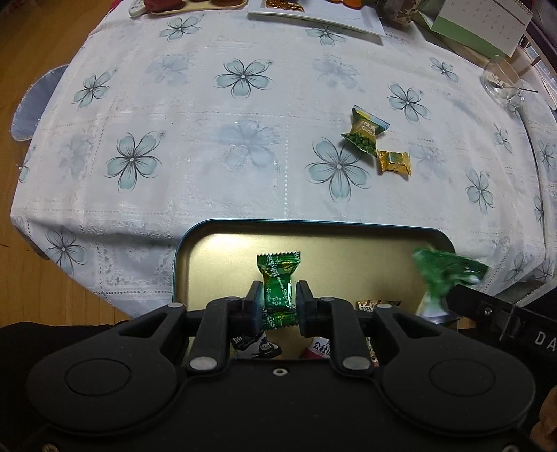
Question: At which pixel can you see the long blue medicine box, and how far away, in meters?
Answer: long blue medicine box not found

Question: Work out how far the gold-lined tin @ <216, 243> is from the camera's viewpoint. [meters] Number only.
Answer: 0.259

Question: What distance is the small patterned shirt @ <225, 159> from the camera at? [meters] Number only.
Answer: not in the image

